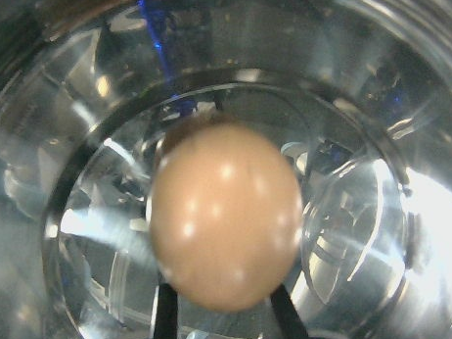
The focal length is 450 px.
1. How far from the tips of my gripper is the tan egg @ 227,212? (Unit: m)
Roughly 0.04m
